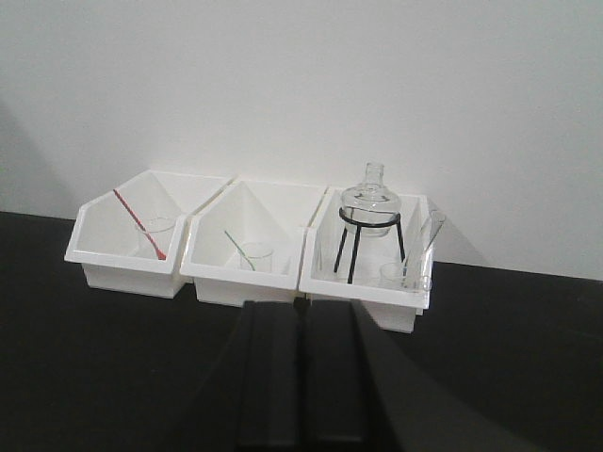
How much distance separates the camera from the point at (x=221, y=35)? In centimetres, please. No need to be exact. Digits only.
69
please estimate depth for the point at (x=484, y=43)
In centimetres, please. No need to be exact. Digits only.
62
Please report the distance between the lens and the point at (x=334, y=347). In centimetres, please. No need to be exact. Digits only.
10
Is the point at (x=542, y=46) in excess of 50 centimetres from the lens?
yes
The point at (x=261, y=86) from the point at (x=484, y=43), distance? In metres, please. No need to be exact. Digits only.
0.32
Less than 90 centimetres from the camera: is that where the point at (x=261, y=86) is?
yes
